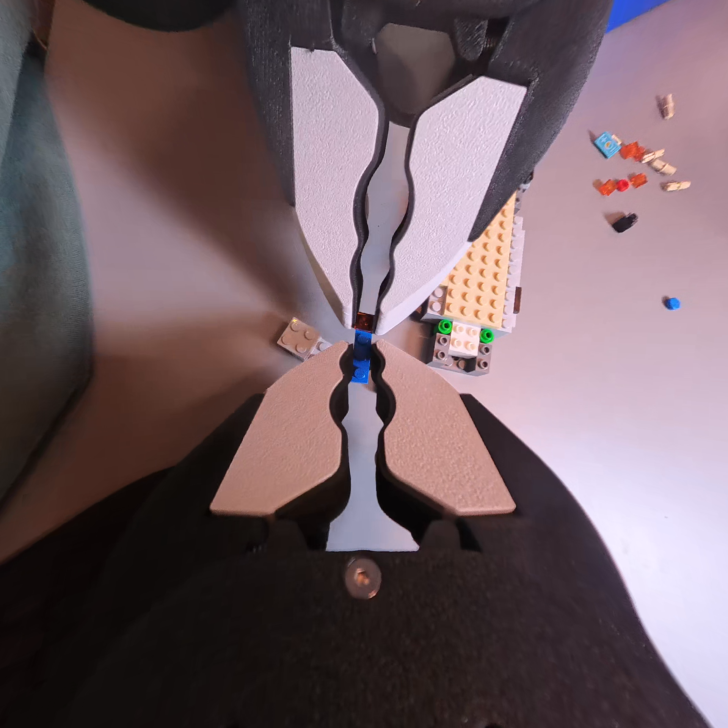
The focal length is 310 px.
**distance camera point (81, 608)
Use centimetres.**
11.7 cm

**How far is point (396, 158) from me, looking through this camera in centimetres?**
19.3 cm

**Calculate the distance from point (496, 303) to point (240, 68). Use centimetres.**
21.0 cm

